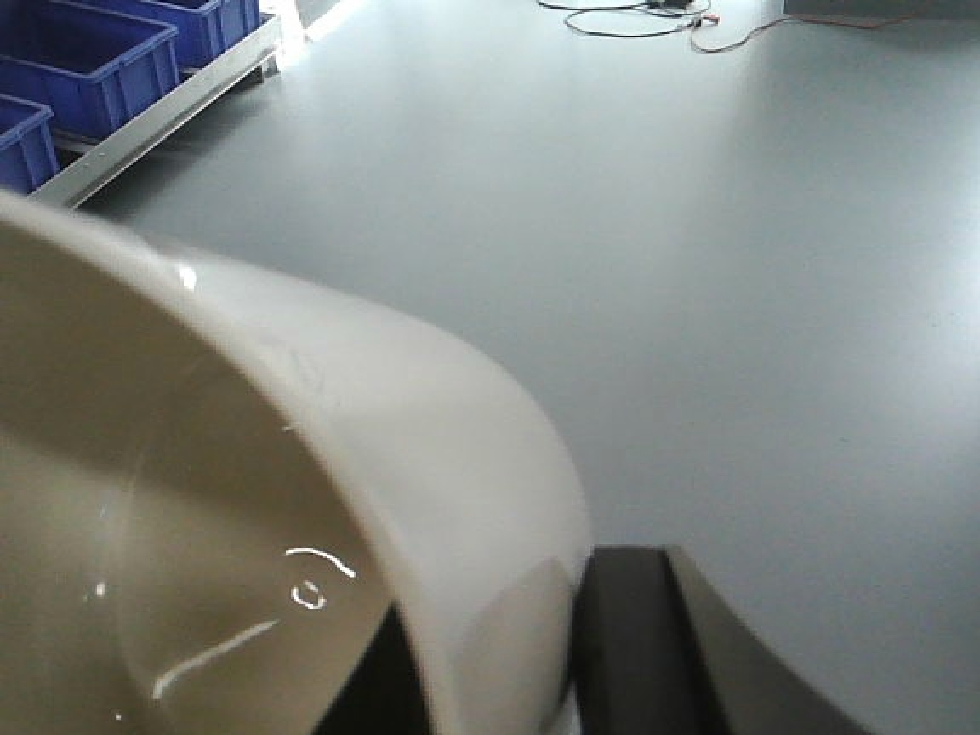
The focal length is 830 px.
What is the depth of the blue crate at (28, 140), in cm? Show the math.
Physical size ≈ 18.8 cm
Endpoints: (28, 102), (28, 191)
Apparent size = 191 − 102 = 89 px
Distance = focal length × physical size / apparent size = 830 × 18.8 / 89 = 175.3 cm
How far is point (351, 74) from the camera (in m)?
2.806
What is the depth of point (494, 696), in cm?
8.6
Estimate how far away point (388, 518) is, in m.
0.081
